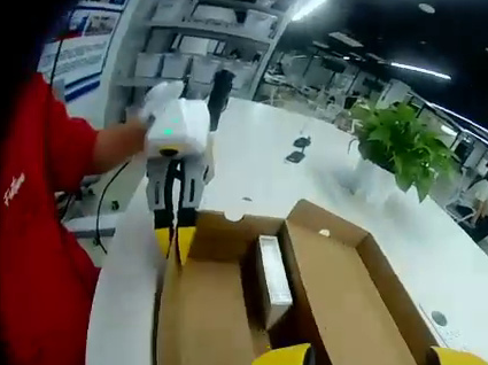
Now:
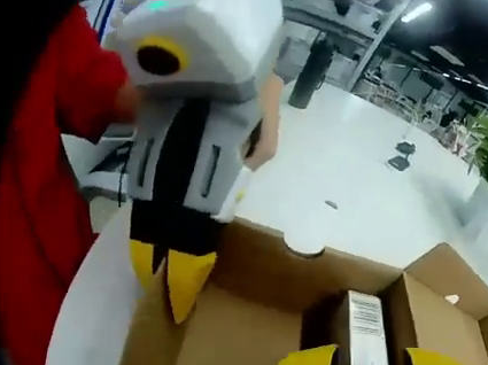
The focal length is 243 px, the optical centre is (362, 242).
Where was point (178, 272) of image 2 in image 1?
[181, 236]
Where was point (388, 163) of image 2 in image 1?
[286, 159]
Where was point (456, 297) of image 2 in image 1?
[327, 231]
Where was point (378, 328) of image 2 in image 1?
[277, 249]
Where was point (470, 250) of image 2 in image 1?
[359, 210]
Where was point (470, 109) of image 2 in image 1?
[374, 86]
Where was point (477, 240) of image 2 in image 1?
[366, 201]
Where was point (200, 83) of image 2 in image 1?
[180, 154]
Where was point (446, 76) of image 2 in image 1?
[346, 59]
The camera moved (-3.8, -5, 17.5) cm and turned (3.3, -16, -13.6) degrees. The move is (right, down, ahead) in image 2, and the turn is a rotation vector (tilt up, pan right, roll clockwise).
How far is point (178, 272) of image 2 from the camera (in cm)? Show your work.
In image 1: (181, 236)
Lens distortion: too large to triangulate
Depth ~ 10.1 cm
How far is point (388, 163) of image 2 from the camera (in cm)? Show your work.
In image 1: (286, 159)
Lens distortion: too large to triangulate
Depth ~ 62.5 cm
